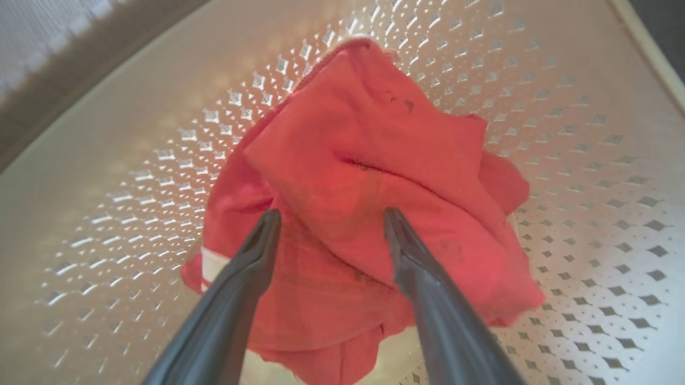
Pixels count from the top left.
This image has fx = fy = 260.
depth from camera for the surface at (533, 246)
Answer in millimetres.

180 mm

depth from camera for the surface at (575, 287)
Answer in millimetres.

155 mm

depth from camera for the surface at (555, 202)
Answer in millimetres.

158 mm

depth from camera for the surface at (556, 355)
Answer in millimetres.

145 mm

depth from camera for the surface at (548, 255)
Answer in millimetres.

171 mm

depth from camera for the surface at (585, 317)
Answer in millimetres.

145 mm

